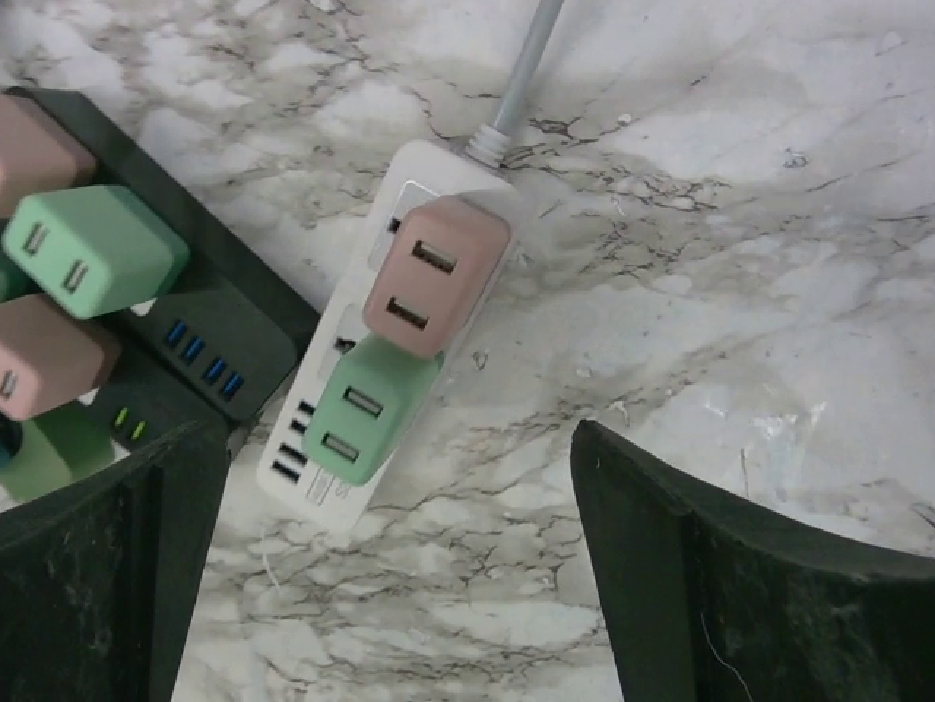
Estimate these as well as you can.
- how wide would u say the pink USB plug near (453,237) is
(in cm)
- 2.8 cm.
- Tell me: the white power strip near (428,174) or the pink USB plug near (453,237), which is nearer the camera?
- The pink USB plug.
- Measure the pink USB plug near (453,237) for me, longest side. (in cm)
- 4.5 cm.
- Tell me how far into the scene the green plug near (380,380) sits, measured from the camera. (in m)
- 0.190 m.
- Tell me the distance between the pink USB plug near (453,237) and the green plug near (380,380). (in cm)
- 4.8 cm.
